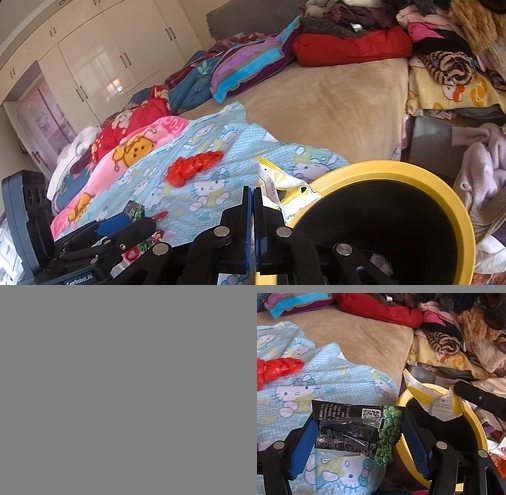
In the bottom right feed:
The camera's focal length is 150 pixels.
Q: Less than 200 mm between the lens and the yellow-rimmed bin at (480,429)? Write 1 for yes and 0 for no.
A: 0
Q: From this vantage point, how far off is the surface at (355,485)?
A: ~205 mm
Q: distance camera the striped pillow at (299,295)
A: ~528 mm
